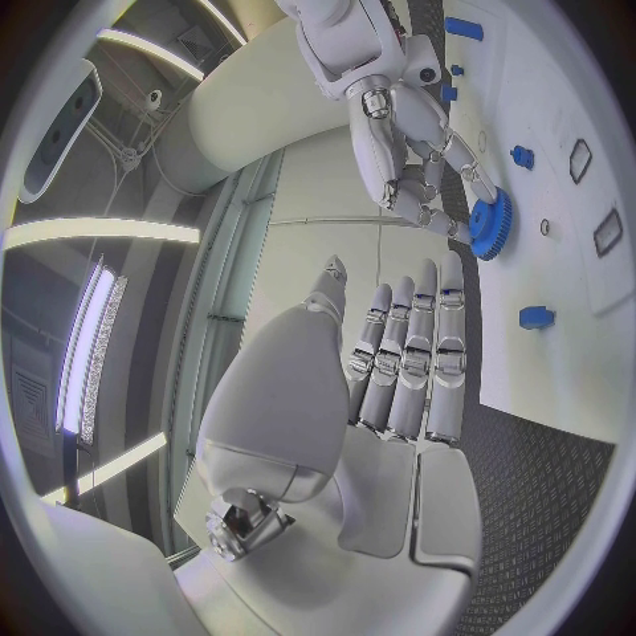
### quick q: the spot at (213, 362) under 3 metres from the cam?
yes

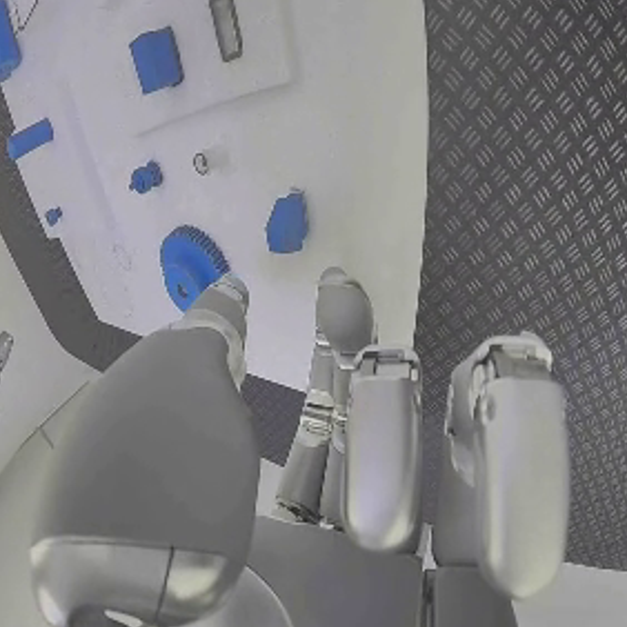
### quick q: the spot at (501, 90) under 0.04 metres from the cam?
no

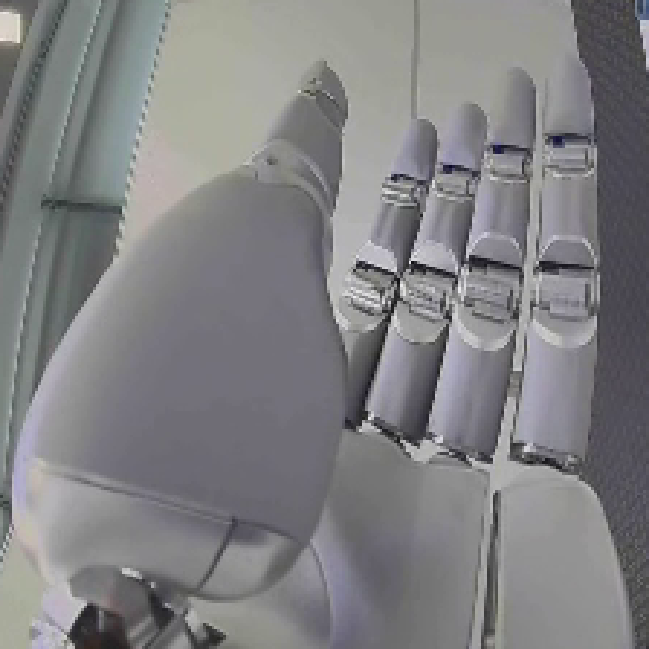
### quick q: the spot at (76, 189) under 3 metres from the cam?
yes

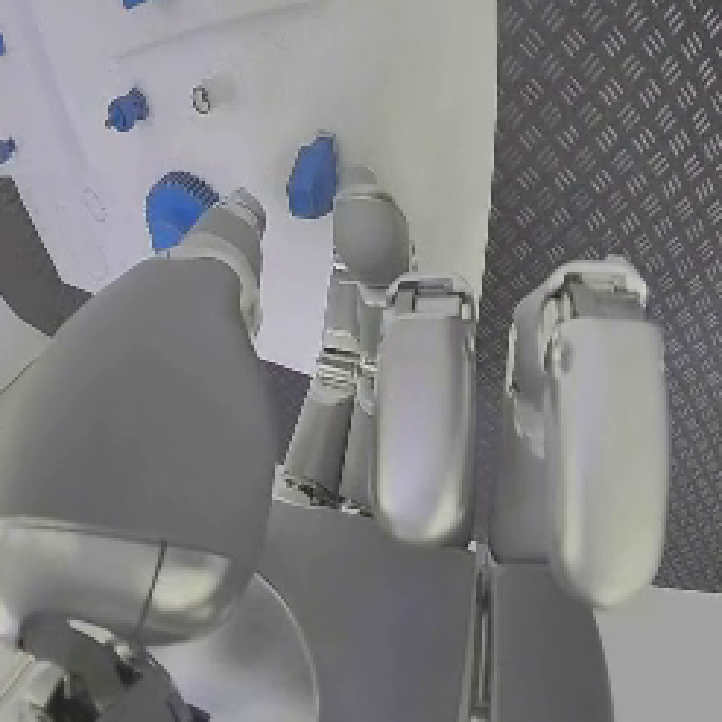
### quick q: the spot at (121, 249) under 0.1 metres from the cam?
no

